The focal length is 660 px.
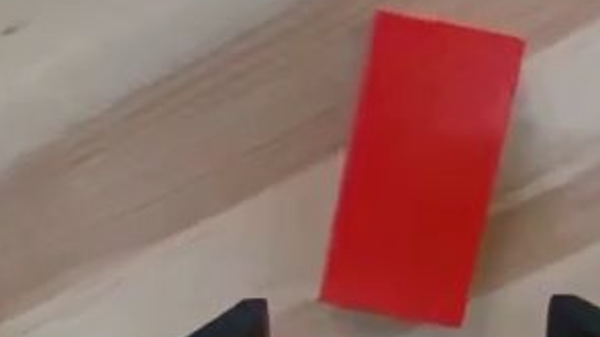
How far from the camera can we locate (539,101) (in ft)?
0.49

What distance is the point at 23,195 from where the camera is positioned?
0.17 m

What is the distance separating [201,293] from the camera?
162 mm

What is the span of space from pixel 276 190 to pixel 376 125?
35 mm

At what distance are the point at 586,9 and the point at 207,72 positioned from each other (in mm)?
88

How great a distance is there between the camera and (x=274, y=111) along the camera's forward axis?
157 mm

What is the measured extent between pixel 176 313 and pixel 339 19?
0.08m

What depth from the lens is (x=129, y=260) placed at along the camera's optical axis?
164mm

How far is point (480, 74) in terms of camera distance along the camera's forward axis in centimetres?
13.0

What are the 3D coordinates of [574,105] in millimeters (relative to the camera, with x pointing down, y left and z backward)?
(-14, -63, -148)

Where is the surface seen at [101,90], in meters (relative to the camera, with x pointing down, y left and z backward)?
(-0.018, 0.046, -0.161)

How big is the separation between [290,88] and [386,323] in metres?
0.06

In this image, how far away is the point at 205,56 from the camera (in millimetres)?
157

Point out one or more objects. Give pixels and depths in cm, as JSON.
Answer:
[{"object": "red block", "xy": [425, 166], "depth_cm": 13.4}]

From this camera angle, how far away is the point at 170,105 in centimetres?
15.9
